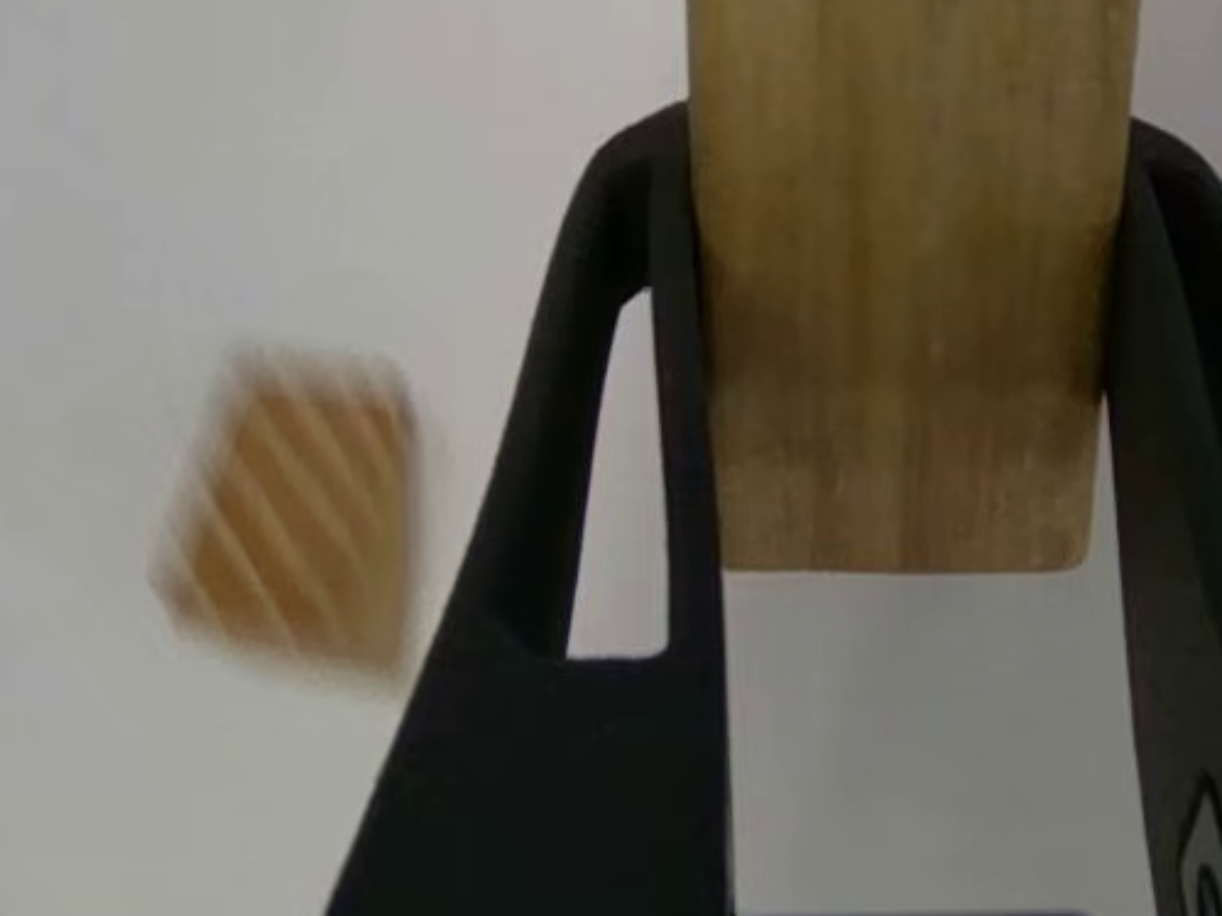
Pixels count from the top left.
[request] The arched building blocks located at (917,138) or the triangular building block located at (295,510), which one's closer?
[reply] the arched building blocks
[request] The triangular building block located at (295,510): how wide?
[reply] 4 centimeters
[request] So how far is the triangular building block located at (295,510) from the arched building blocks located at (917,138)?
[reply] 15 centimeters
